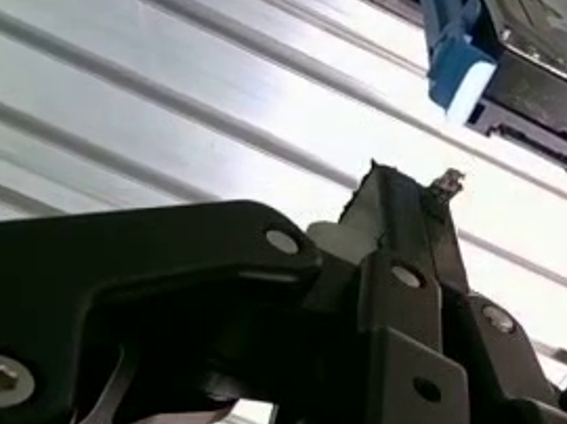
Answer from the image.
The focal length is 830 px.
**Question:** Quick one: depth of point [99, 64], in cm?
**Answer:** 36.6 cm

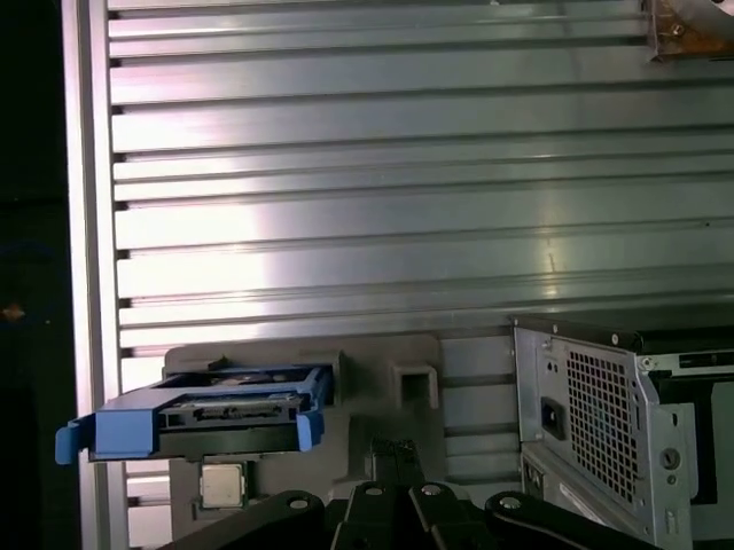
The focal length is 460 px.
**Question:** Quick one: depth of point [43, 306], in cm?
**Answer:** 116.0 cm

